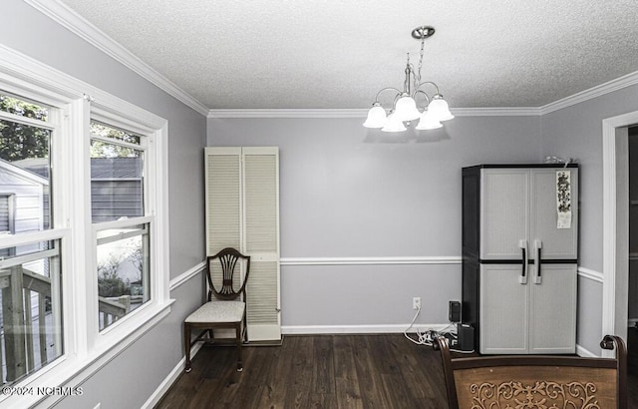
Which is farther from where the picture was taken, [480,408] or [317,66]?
[317,66]

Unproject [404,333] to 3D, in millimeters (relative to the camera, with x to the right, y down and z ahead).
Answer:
(971, 1470, 3867)

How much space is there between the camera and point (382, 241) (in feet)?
12.8

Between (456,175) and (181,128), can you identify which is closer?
(181,128)

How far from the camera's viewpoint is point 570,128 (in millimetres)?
3428

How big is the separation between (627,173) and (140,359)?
419 centimetres

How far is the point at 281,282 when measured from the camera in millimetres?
3906

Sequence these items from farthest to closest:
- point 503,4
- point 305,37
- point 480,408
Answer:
point 305,37 → point 503,4 → point 480,408

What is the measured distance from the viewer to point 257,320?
12.1ft

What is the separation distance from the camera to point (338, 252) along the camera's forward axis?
3.91m

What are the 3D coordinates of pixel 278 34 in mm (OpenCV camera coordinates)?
(-238, -1001, 2000)

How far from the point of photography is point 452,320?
3676 mm

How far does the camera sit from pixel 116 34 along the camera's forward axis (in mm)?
1981

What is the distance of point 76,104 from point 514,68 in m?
2.95

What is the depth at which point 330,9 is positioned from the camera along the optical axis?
171cm

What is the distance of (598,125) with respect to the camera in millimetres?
3066

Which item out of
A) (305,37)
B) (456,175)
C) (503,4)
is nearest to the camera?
(503,4)

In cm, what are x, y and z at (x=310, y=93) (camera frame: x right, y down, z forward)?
(-8, -105, 320)

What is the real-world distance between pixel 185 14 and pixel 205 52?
0.49m

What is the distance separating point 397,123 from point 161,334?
7.91 feet

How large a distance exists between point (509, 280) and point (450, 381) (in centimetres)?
249

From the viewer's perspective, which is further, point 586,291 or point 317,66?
point 586,291

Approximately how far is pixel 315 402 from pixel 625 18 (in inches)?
124
